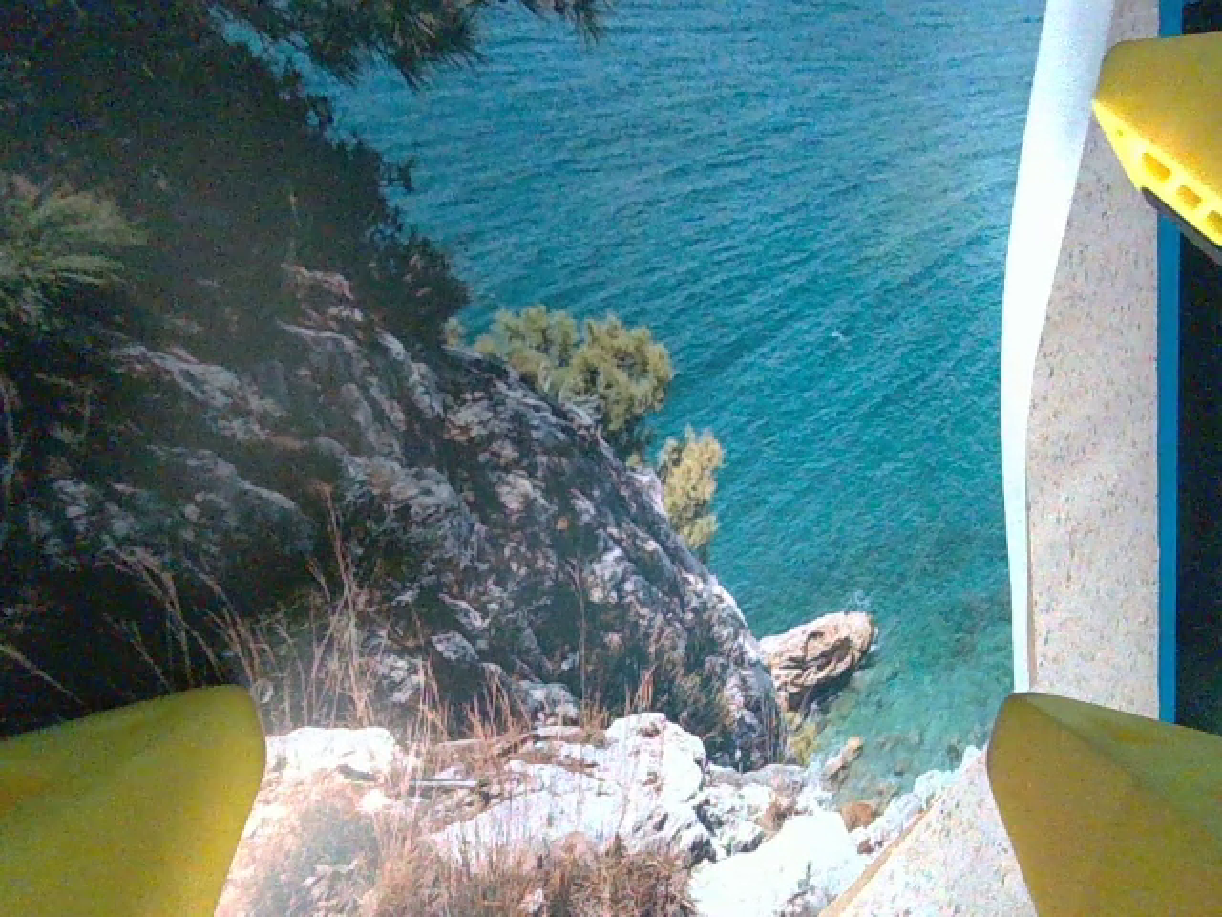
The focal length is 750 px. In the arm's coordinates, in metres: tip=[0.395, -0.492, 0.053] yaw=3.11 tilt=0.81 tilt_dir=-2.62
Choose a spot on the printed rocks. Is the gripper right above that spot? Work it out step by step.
Printed rocks: pixel (478, 535)
Going straight down, the gripper lands at: (491, 664)
Gap right in the picture ≈ -0.002 m
Gap up in the picture ≈ 0.021 m
Picture right, in the arm's axes = (cos(yaw), sin(yaw)) = (cos(3.11), sin(3.11)) = (-1.000, 0.032)
Picture up, in the arm's axes = (-sin(yaw), cos(yaw)) = (-0.032, -1.000)
Move = gap right × picture right + gap up × picture up = -0.002 × (-1.000, 0.032) + 0.021 × (-0.032, -1.000) = (0.001, -0.021) m
New position = tip + move = (0.395, -0.492) + (0.001, -0.021) = (0.396, -0.513) m
Distance to move = √(0.001² + (-0.021)²) = 0.021 m
Lined up (within 0.02 m)? 0.021 ≥ 0.02, so no
